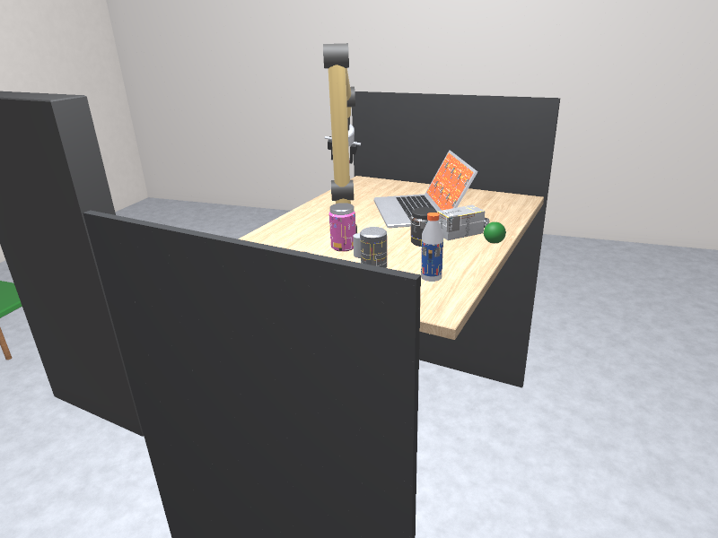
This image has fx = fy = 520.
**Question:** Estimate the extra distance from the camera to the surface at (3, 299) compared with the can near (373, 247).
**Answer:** Taking the can near (373, 247) as the reference, the surface at (3, 299) is farther away by 0.92 metres.

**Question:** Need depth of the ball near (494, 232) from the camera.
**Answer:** The depth at the ball near (494, 232) is 1.56 metres.

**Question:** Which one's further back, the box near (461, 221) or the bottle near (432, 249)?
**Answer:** Ranking the box near (461, 221) and the bottle near (432, 249) by depth, the farther comes out as the box.

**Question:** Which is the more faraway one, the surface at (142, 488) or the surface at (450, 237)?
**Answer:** Out of the surface at (142, 488) and the surface at (450, 237), the one further from the camera is the surface at (142, 488).

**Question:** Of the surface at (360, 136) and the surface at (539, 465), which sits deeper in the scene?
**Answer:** Between the surface at (360, 136) and the surface at (539, 465), the one lying at greater depth is the surface at (360, 136).

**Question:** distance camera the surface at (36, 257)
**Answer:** The surface at (36, 257) has a depth from the camera of 2.00 metres.

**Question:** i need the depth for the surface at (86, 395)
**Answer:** The distance between the camera and the surface at (86, 395) comes out to 2.26 metres.

